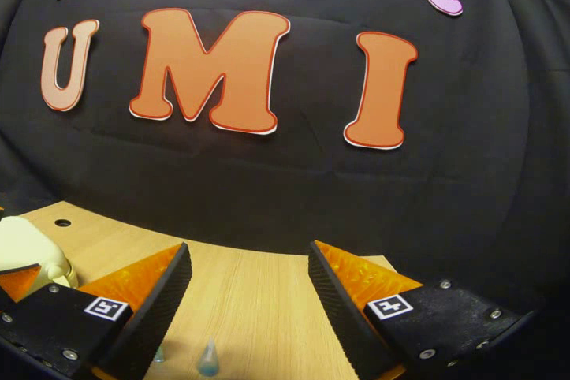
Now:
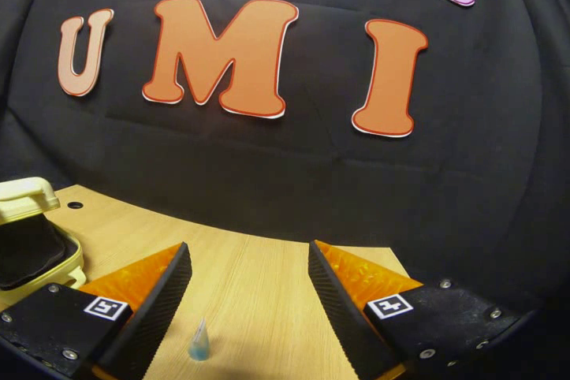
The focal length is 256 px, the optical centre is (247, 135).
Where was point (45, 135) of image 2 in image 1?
[29, 149]
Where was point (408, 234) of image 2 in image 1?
[401, 243]
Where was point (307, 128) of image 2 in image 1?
[298, 142]
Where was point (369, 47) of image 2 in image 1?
[360, 60]
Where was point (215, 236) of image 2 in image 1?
[209, 251]
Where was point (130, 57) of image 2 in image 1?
[116, 70]
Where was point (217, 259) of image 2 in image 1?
[214, 274]
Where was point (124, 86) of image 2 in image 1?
[110, 101]
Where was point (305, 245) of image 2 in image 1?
[300, 256]
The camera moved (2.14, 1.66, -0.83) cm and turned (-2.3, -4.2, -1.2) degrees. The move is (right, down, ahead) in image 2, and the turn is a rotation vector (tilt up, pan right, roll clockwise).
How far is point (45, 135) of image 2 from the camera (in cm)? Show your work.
Match in image 1: (29, 149)
Lens distortion: too large to triangulate
Depth: about 72.2 cm
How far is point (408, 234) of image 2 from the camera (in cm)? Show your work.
Match in image 1: (401, 243)
Lens distortion: too large to triangulate
Depth: about 54.1 cm
